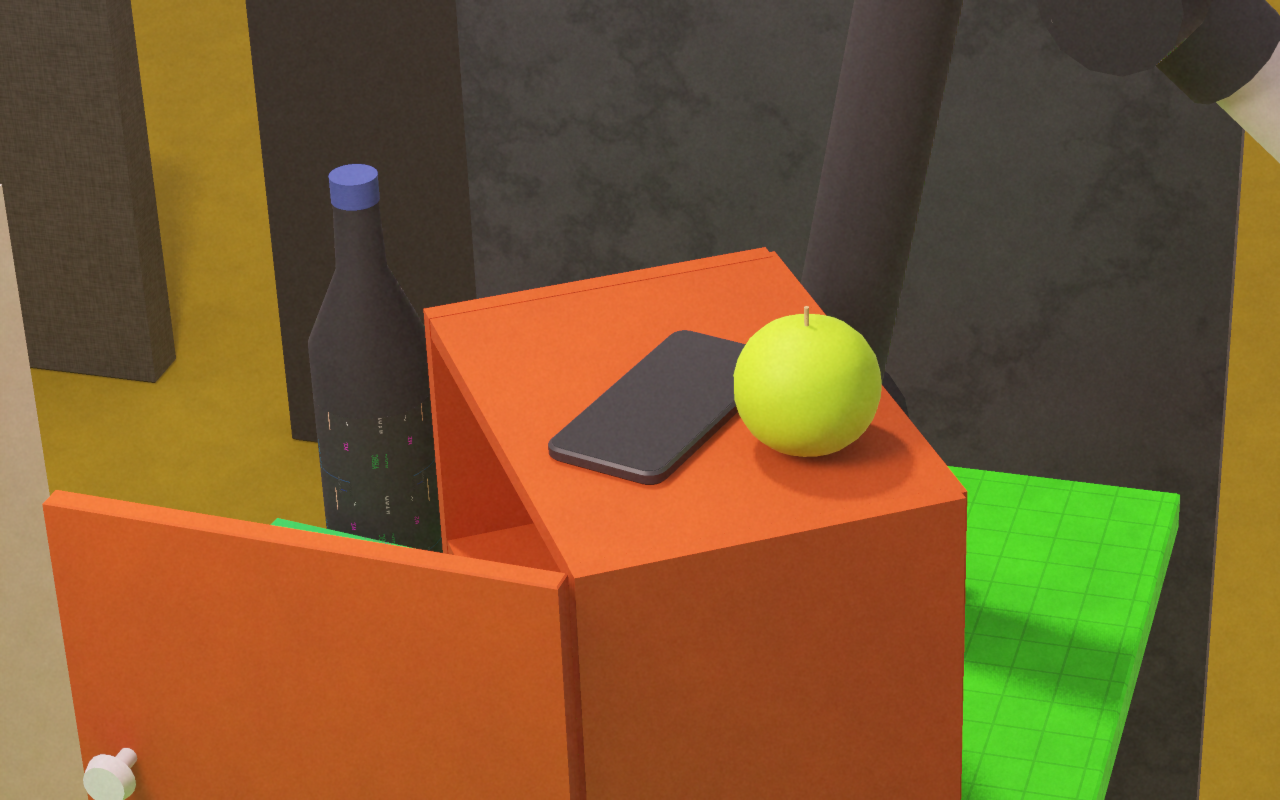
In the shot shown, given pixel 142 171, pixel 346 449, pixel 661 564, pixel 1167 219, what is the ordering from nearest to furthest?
pixel 661 564 → pixel 346 449 → pixel 1167 219 → pixel 142 171

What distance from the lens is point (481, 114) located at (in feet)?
7.529

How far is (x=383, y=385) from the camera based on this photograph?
6.287 feet

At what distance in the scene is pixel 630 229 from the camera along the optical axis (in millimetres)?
2307

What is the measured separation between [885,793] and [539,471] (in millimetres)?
249

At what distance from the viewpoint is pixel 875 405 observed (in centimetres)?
155.0

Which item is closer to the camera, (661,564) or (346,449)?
(661,564)

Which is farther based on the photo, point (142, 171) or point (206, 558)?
point (142, 171)

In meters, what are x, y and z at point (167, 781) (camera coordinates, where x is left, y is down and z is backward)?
(0.249, 0.201, -1.624)

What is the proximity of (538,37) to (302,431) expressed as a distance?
148.9cm

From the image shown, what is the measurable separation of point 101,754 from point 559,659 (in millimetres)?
288

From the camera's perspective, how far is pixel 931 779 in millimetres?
1609

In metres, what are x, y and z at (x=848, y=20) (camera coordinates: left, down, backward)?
(-0.147, -0.267, -2.171)

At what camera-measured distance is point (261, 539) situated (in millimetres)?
1520

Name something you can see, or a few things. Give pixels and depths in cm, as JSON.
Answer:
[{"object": "phone", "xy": [655, 411], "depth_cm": 159.8}]

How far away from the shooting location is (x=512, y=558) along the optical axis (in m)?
1.766

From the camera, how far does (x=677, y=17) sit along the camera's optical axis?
2.208 m

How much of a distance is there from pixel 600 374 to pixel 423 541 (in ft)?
1.213
